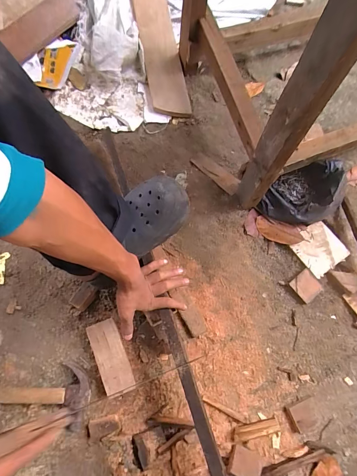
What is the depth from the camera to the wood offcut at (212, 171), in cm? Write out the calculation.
Opposite edges: (191, 158), (236, 192)
Real size across the line of sight ~ 14.7 cm
Size in the image = sqrt((236 - 191)**2 + (192 - 158)**2) = 56 px
Focal length ~ 300 px
Distance from the camera = focal length * real size / size in the image = 300 * 14.7 / 56 = 78.8 cm
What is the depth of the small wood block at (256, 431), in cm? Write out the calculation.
Opposite edges: (232, 436), (279, 424)
Real size across the line of sight ~ 9.6 cm
Size in the image = sqrt((279 - 232)**2 + (436 - 424)**2) = 49 px
Distance from the camera = focal length * real size / size in the image = 300 * 9.6 / 49 = 58.8 cm
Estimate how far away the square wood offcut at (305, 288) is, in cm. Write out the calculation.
Opposite edges: (297, 275), (316, 296)
Real size across the line of sight ~ 6.9 cm
Size in the image = sqrt((316 - 297)**2 + (296 - 275)**2) = 28 px
Distance from the camera = focal length * real size / size in the image = 300 * 6.9 / 28 = 73.9 cm
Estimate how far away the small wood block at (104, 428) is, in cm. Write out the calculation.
Opposite edges: (88, 433), (120, 422)
Real size across the line of sight ~ 6.8 cm
Size in the image = sqrt((120 - 88)**2 + (433 - 422)**2) = 34 px
Distance from the camera = focal length * real size / size in the image = 300 * 6.8 / 34 = 60.0 cm
